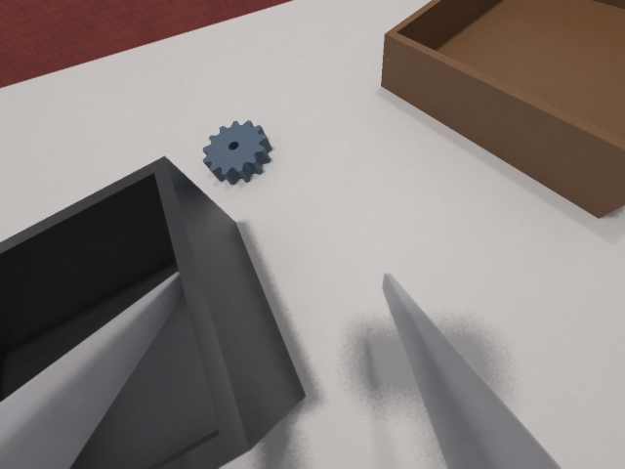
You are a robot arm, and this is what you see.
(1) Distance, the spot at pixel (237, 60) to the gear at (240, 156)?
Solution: Looks like 140mm.
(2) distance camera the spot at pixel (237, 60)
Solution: 248mm.
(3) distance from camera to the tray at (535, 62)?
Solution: Estimated at 175mm.
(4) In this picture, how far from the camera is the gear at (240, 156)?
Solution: Estimated at 177mm.
